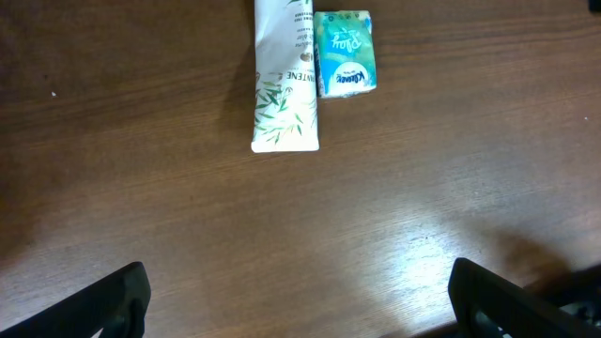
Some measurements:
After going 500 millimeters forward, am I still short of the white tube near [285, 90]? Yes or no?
No

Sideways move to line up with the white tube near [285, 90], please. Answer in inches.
0.5 inches left

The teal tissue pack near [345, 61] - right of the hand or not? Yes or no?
Yes

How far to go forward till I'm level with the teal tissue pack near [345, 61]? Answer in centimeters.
22.7 centimeters

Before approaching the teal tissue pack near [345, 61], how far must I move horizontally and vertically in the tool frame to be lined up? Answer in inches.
1.6 inches right and 1.5 inches up

